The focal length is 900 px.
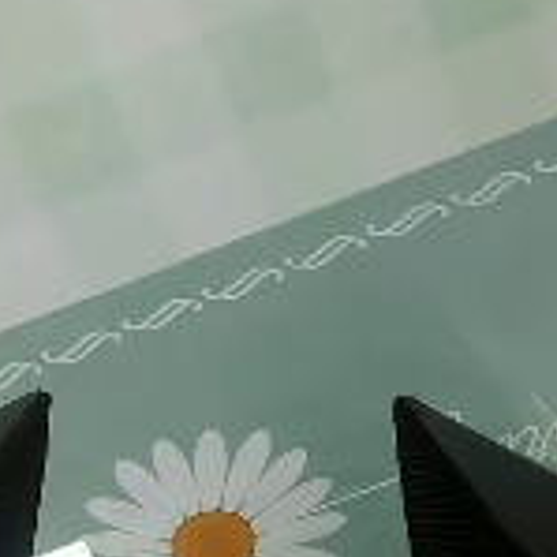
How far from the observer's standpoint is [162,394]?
37.1 cm

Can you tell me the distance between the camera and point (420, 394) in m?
0.387

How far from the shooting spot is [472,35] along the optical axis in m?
0.341

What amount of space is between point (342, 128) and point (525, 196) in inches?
3.18

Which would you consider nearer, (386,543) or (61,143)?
(61,143)

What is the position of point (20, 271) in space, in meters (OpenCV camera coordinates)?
(-0.101, -0.003, 0.346)

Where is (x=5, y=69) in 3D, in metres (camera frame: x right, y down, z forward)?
(-0.098, -0.076, 0.320)

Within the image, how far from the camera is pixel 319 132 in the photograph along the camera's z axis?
34.5 centimetres

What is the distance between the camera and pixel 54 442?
0.371 metres

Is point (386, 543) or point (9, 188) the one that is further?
point (386, 543)

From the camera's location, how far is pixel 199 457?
15.05 inches

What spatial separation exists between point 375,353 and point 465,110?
105mm

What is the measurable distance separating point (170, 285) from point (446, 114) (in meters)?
0.127

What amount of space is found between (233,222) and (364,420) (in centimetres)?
10.6

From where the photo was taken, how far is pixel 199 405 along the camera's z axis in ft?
1.229

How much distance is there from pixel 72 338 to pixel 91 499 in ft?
0.245

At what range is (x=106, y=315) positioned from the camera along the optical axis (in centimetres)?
35.7

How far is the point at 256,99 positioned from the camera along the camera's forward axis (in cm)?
33.7

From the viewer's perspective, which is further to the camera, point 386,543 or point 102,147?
point 386,543

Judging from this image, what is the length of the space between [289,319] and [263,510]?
9.0 centimetres

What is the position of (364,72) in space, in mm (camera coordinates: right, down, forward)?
(32, -77, 340)
